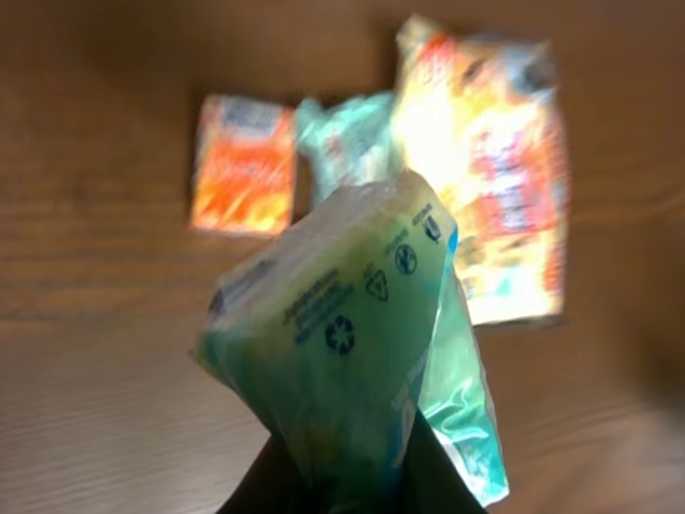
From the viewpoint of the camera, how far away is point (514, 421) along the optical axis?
37.1 cm

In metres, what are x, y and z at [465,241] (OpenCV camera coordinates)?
(0.080, -0.010, 0.313)

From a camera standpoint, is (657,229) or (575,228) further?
(657,229)

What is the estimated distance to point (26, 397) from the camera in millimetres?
254

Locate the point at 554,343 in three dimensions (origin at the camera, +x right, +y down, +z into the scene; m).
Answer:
(0.172, 0.071, 0.389)

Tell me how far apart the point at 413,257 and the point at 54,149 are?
257 millimetres

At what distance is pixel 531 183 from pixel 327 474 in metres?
0.307

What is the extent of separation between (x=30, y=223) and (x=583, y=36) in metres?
0.448

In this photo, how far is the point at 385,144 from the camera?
307mm

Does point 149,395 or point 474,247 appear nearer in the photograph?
point 149,395

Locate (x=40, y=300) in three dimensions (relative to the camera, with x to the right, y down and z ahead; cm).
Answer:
(-16.3, 2.4, 25.8)

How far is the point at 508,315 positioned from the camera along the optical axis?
324 mm

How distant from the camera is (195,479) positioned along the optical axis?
283 millimetres

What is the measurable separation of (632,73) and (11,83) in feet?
1.599

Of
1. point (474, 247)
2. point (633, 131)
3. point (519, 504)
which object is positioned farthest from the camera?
point (633, 131)

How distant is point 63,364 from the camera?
26.1 centimetres

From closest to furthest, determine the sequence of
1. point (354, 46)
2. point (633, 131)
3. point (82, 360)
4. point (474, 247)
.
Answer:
point (82, 360) → point (474, 247) → point (354, 46) → point (633, 131)

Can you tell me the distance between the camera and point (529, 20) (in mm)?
398

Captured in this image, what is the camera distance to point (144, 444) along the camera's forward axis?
10.78 inches

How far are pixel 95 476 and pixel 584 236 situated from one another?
39.6cm

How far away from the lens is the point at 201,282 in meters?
0.290

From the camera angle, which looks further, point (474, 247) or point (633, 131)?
point (633, 131)

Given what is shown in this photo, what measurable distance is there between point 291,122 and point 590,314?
0.297 meters
